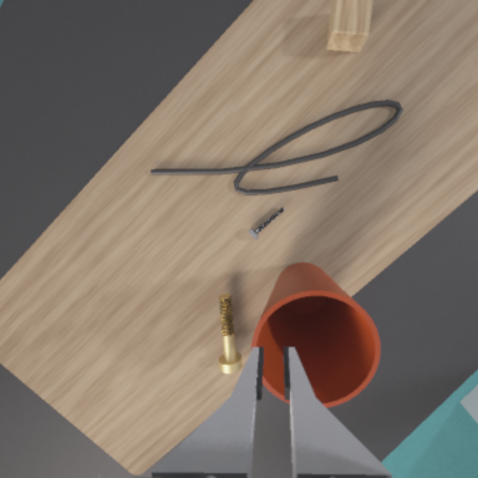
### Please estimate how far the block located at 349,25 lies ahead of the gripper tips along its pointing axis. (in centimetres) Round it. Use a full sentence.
The gripper's remaining advance to be level with the block located at 349,25 is 14 cm.

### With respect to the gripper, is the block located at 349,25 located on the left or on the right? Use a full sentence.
With respect to the fingers, the block located at 349,25 is located on the right.

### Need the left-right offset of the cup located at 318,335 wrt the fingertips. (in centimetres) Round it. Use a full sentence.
For the fingers to line up with the cup located at 318,335, the hand should shift 4 cm right.

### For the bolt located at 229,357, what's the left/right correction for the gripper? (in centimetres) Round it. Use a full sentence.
The left/right gap between the gripper fingers and the bolt located at 229,357 measures 4 cm left.

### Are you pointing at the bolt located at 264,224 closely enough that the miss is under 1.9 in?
Yep.

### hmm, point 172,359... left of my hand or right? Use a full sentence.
Measured against the claw, point 172,359 lies left.

